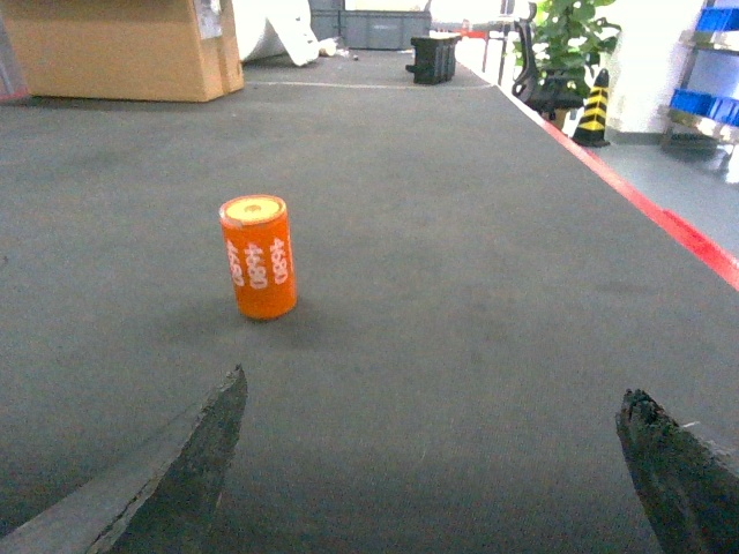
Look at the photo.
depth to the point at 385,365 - 30.9cm
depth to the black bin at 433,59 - 145.5cm
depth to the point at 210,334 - 33.4cm
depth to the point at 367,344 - 32.7cm
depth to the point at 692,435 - 7.9cm
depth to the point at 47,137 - 82.2cm
